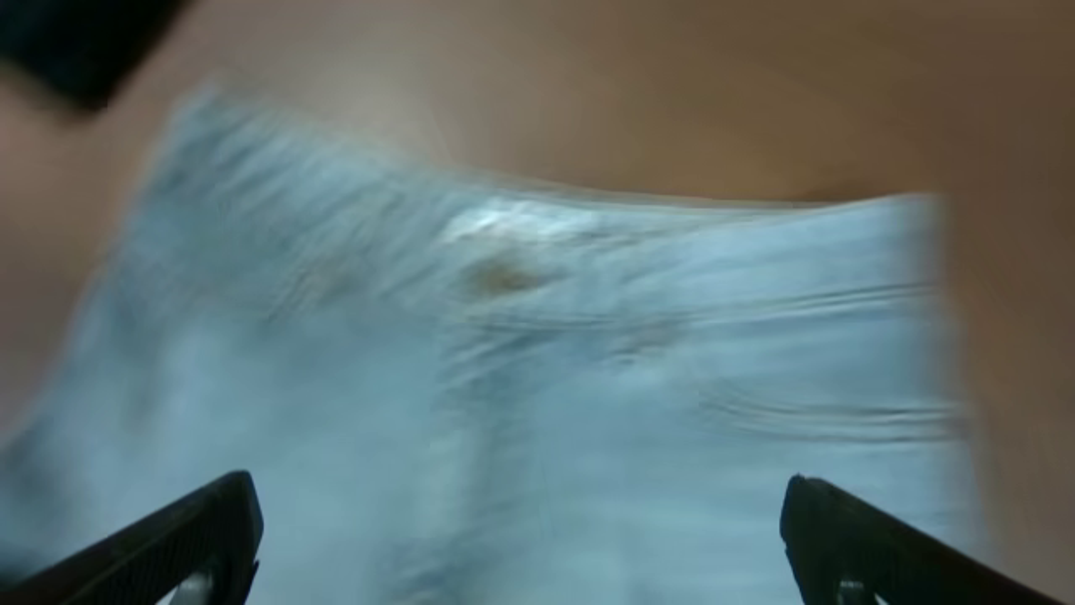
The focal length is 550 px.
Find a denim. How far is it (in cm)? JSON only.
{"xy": [521, 377], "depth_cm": 25.5}
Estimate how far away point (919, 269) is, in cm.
23.8
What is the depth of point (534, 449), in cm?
24.9
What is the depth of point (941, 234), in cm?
23.9
